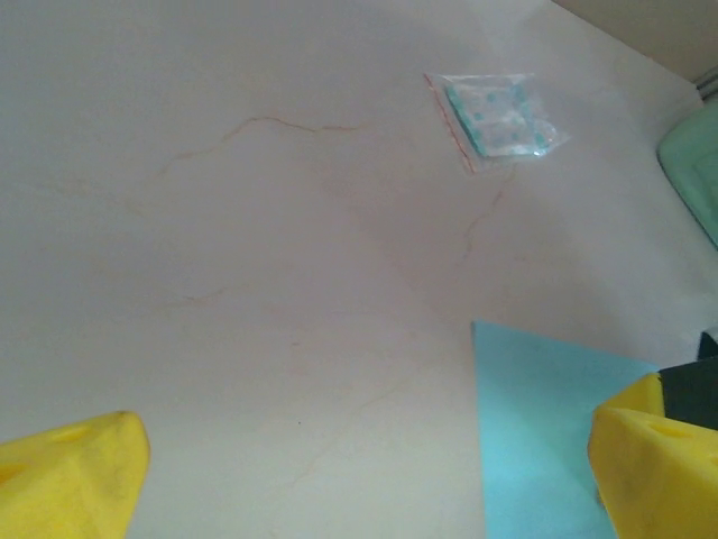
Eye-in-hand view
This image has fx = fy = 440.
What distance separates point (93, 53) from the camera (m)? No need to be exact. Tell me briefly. The distance from the camera to point (93, 53) is 0.22 meters.
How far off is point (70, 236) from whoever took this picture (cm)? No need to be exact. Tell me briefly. Along the camera's viewing axis, point (70, 236) is 18 centimeters out.
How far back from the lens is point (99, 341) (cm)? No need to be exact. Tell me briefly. The camera is separated from point (99, 341) by 17 centimeters.
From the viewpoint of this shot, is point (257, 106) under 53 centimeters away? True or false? true
